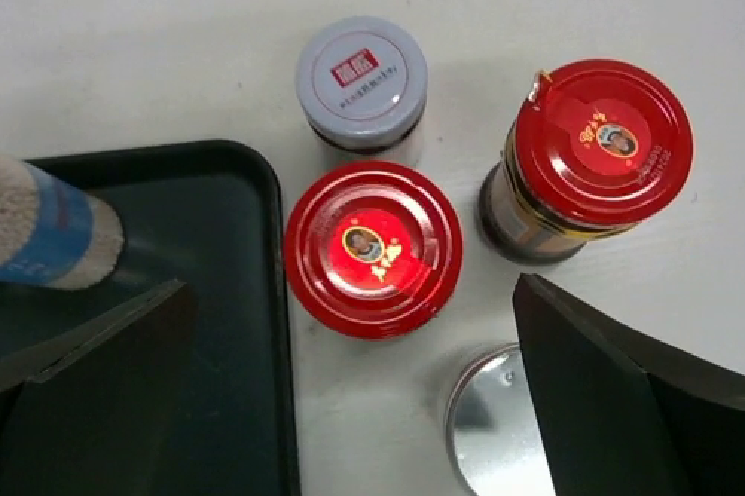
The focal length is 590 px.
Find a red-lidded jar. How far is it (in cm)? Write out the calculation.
Position in the image: (373, 232)
Edges: (284, 250), (461, 250)
Size in pixels = 461 - 284 = 177 px
Physical size ~ 6.4 cm
Depth = focal length * physical size / size in pixels = 590 * 6.4 / 177 = 21.3 cm
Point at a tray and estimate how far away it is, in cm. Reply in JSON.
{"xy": [198, 204], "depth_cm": 35.8}
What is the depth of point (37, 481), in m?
0.08
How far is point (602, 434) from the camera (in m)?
0.09
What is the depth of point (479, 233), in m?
0.35
